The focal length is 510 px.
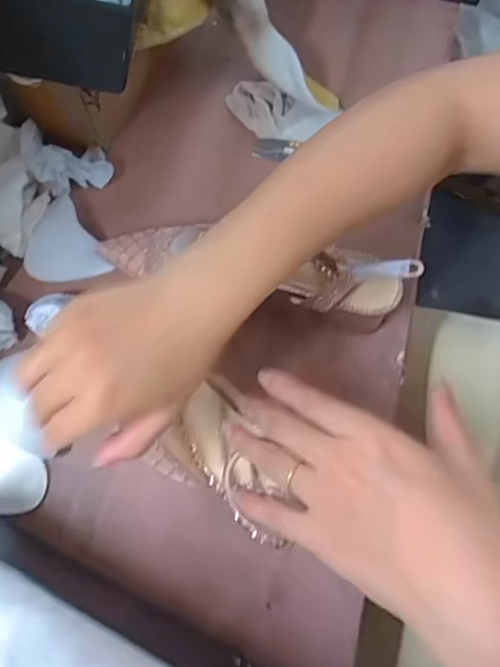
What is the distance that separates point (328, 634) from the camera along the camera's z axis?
396 mm

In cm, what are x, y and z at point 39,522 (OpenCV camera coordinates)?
(-15.5, 13.0, 39.0)

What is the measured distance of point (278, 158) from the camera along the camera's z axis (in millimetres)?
481

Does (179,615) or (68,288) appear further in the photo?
(68,288)

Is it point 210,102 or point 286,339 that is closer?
point 286,339

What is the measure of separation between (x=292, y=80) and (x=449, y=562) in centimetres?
40.3

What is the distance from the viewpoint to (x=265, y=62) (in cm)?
46.4

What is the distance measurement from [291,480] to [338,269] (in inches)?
6.40

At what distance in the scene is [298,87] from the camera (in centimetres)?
47.1

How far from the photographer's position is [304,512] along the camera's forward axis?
293 mm

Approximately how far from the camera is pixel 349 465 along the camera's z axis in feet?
0.926

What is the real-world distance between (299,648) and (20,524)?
8.02 inches

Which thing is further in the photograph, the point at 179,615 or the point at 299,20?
the point at 299,20

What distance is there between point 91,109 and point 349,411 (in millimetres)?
322

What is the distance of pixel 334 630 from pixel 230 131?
405mm

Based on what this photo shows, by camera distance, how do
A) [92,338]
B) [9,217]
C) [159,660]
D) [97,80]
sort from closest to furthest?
[92,338] → [159,660] → [97,80] → [9,217]

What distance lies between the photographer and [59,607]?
0.293 metres

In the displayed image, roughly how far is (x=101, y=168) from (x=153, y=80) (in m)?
0.116

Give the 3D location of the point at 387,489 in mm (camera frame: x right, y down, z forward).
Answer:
(60, 66, 268)

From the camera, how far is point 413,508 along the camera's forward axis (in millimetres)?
264

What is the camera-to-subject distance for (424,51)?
561 millimetres

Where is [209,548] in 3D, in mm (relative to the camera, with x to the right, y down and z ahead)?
(-33, 143, 401)

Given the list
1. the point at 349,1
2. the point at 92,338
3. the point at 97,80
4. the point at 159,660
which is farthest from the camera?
the point at 349,1
